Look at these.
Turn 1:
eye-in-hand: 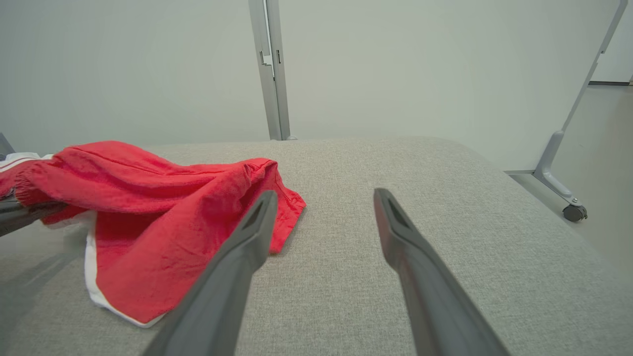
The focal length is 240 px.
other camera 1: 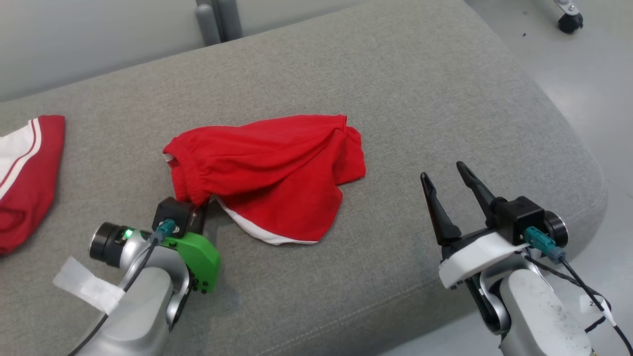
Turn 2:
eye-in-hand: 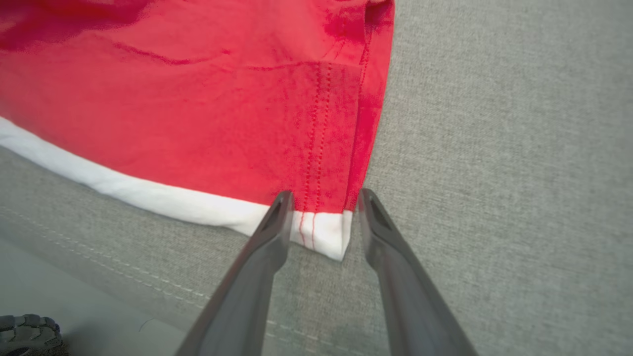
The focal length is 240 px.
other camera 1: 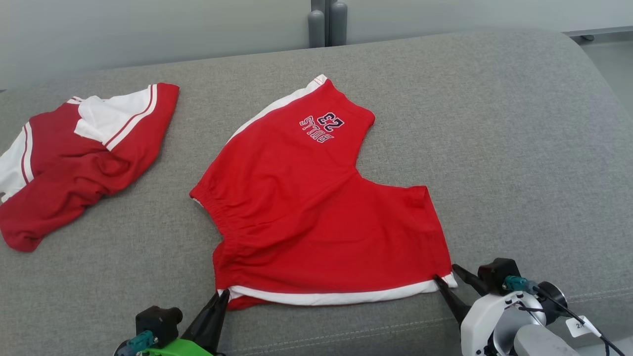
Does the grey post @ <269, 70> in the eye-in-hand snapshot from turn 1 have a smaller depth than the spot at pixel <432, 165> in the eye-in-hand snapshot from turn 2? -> No.
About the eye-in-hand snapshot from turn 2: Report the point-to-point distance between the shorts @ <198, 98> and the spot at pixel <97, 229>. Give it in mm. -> 86 mm.
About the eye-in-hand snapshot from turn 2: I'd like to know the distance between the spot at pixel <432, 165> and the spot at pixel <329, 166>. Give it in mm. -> 44 mm.
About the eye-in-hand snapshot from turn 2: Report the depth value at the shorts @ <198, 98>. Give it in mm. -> 137 mm.
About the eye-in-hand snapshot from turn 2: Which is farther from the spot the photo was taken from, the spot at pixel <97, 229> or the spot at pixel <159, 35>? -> The spot at pixel <159, 35>.
